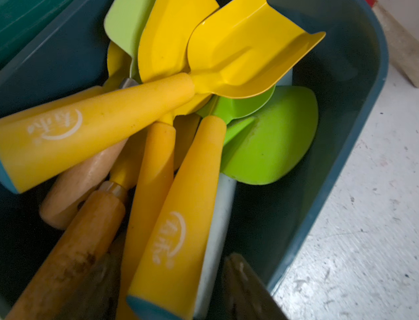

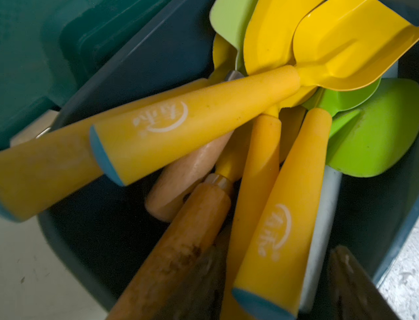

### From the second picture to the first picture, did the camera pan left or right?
right

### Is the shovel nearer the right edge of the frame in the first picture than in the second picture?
no

